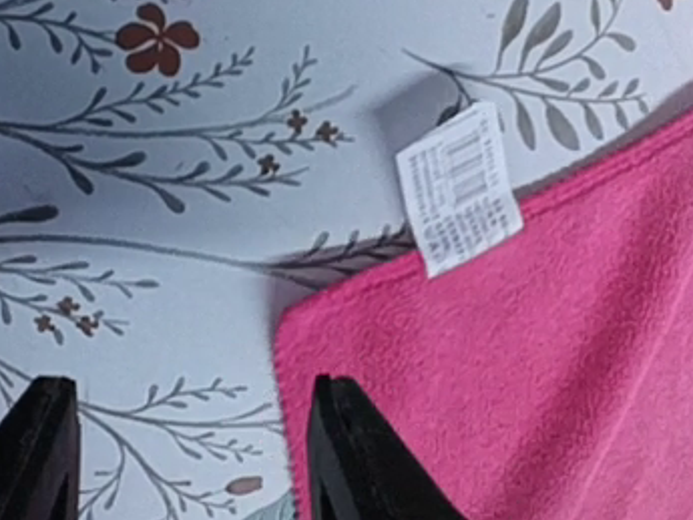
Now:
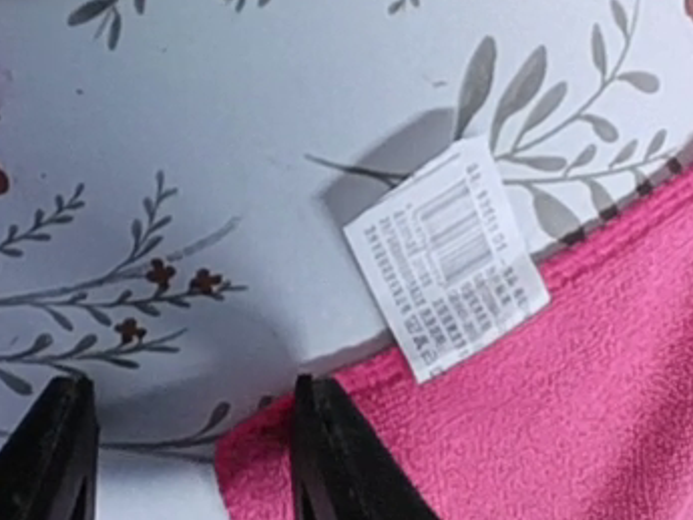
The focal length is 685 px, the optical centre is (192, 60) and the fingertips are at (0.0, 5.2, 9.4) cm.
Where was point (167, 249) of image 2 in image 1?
[304, 104]
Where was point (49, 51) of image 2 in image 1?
out of view
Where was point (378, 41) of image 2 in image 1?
out of view
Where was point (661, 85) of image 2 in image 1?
[637, 47]
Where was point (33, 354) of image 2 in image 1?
[192, 178]
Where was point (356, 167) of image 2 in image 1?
[435, 63]
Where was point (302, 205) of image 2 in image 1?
[398, 83]
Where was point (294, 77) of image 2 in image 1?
out of view
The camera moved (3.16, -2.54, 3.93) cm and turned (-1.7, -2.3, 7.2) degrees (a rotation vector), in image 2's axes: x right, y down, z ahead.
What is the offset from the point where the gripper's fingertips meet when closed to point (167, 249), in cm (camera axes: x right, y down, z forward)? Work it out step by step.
In image 1: (304, 104)
Lens distortion: small
Without the rotation = (304, 104) rotated by (1.7, 2.3, -7.2) degrees = (336, 68)
Disparity in y = 68 − 249 = -181 px
Pixels from centre = 68 − 60 = 8 px
Depth = (focal length × move down − pixels from centre × move ahead) / disparity = (685 × (-2.54) − 8 × 3.93) / (-181) = (-1739.9 − 31.44) / (-181) = -1771.34 / (-181) = 9.8 cm
Right of the camera = (x − centre x) × depth / focal length = (167 − 192) × 9.8 / 685 = -0.4 cm
Down from the camera = (y − centre y) × depth / focal length = (249 − 60) × 9.8 / 685 = 2.7 cm
Offset = (right, down, depth) − fingertips = (-0.4, 2.7, 9.8) − (0.0, 5.2, 9.4) = (-0.4, -2.5, 0.4) cm
If I closed now, would that point be between the fingertips? no
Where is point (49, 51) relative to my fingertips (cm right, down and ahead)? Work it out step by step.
In image 1: out of view, so can't triangulate
Depth by eye ≈ 9.2 cm
Right of the camera = (x − centre x) × depth / focal length = (49 − 192) × 9.2 / 685 = -1.9 cm
Down from the camera = (y − centre y) × depth / focal length = (51 − 60) × 9.2 / 685 = -0.1 cm
Offset = (right, down, depth) − fingertips = (-1.9, -0.1, 9.2) − (0.0, 5.2, 9.4) = (-1.9, -5.3, -0.2) cm
If I closed now, would that point be between the fingertips? no
